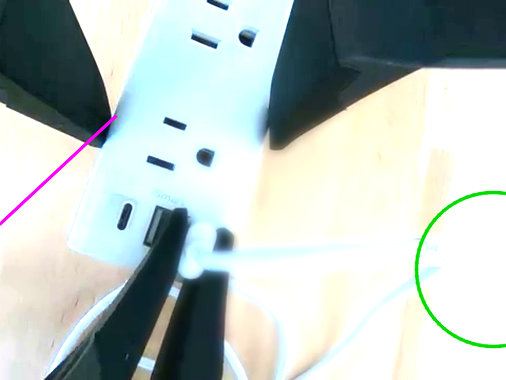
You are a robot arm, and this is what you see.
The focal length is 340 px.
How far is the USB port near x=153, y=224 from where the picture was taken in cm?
10.0 cm
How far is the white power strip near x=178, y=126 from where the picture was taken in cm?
10.2 cm
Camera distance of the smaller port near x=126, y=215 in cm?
9.8 cm
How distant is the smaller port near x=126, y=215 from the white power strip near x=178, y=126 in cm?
3.1 cm
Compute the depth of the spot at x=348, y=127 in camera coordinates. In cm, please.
16.2 cm
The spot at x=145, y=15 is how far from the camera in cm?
13.8 cm
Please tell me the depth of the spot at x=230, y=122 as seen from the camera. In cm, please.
10.5 cm
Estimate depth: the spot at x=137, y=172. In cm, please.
9.9 cm
